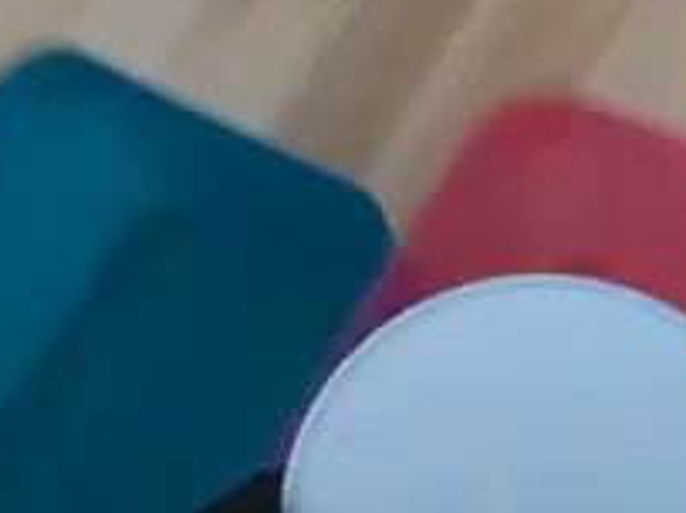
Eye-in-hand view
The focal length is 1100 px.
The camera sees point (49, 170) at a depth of 312 millimeters.
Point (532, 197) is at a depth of 270 millimeters.
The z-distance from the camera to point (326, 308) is 316 millimeters.
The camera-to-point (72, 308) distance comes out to 342 millimeters.
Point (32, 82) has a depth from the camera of 296 millimeters.
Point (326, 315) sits 316 millimeters from the camera.
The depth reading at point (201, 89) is 361 millimeters.
